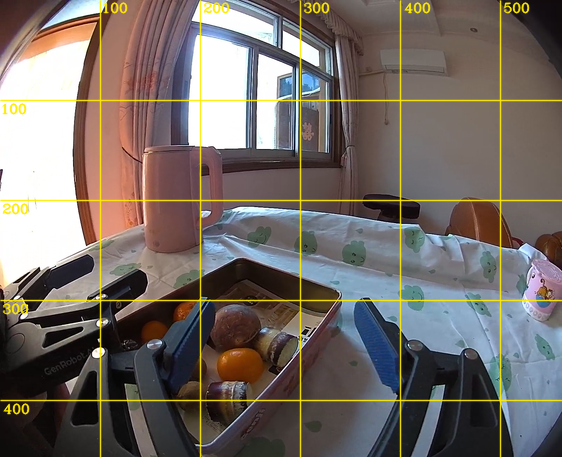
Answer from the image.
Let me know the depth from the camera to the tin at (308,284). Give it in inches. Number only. 9.5
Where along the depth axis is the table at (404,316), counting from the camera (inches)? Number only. 9.3
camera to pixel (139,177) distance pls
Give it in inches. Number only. 31.4
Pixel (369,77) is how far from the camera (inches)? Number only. 74.4
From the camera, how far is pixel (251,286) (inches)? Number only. 11.5
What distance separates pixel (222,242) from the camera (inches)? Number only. 17.2
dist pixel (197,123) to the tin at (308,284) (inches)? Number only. 50.4
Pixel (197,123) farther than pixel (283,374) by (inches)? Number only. 38.3
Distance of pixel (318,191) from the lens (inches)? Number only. 80.2
